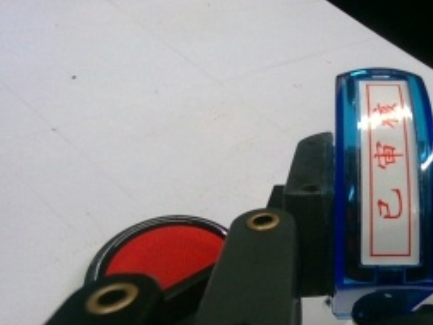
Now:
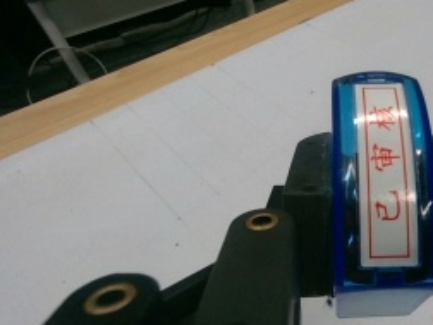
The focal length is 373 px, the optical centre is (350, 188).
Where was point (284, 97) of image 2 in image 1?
[24, 73]
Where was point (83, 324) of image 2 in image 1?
on the gripper
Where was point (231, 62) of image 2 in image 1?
out of view
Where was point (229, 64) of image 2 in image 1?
out of view
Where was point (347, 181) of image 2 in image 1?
moved
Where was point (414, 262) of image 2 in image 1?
moved
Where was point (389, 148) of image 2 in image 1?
moved
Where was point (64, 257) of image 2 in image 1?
out of view
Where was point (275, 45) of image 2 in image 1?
[41, 6]
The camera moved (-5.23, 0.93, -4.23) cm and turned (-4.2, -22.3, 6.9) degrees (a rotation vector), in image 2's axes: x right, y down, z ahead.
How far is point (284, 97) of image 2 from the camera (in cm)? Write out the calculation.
Match in image 1: (24, 73)
Lens distortion: too large to triangulate
Depth by eye ≈ 33.2 cm
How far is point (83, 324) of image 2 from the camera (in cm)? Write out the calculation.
Match in image 1: it moves with the camera, so can't triangulate
Depth by eye ≈ 5.4 cm
